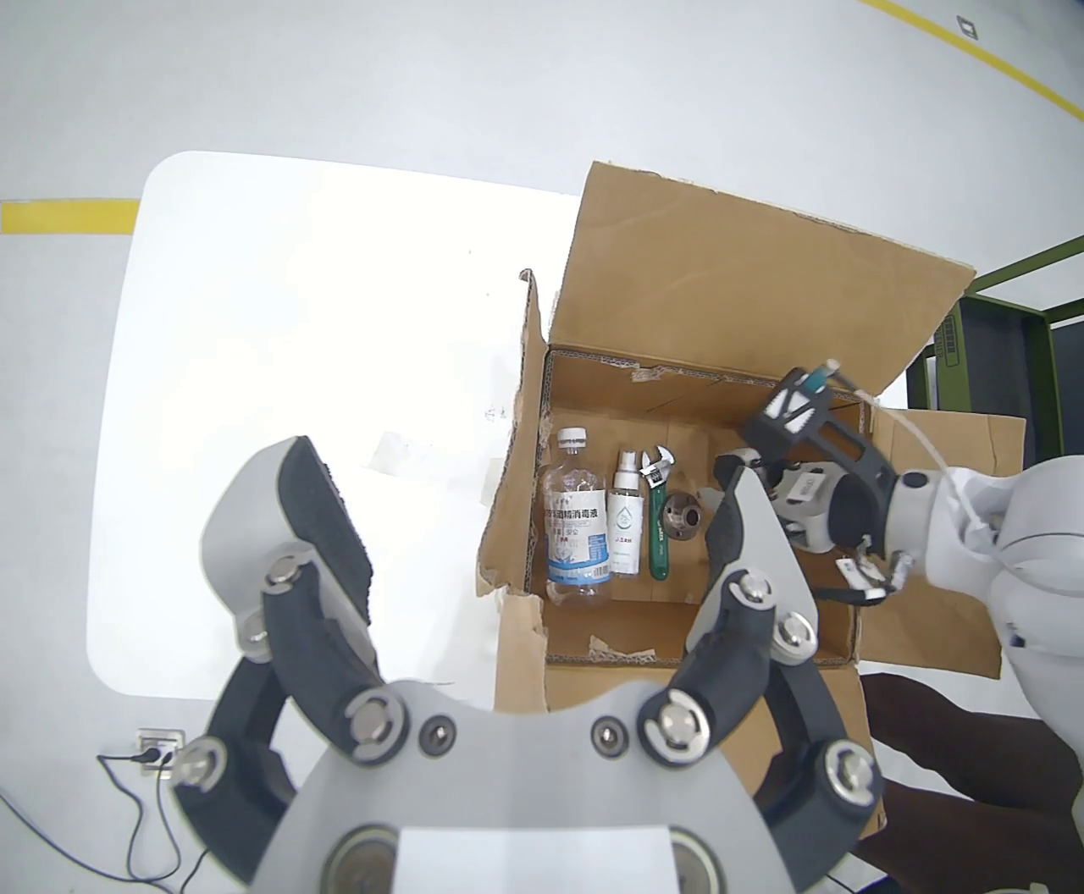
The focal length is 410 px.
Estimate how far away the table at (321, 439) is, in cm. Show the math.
Real size ≈ 41.2 cm
Opposite edges: (102, 412), (491, 461)
Apparent size = √((491 - 102)² + (461 - 412)²) = 392 px
Depth = focal length × real size / apparent size = 410 × 41.2 / 392 = 43.1 cm
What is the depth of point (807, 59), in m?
1.366
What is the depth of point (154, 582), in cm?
39.2
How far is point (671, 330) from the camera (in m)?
0.302
